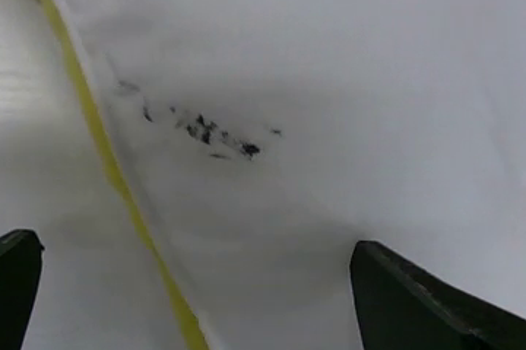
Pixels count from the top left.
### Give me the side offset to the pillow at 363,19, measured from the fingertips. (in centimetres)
Right 5.8 cm.

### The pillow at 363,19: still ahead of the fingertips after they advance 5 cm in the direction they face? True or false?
True.

